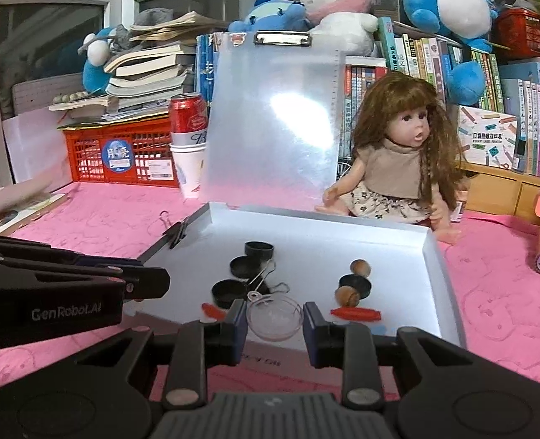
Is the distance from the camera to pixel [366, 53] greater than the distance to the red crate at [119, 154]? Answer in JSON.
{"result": false}

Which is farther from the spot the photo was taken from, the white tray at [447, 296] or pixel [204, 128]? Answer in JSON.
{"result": "pixel [204, 128]"}

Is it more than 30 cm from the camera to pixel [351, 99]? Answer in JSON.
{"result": true}

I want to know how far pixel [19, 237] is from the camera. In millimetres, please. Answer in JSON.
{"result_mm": 412}

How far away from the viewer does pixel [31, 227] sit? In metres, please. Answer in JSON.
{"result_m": 0.448}

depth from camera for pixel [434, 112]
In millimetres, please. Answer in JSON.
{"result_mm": 385}

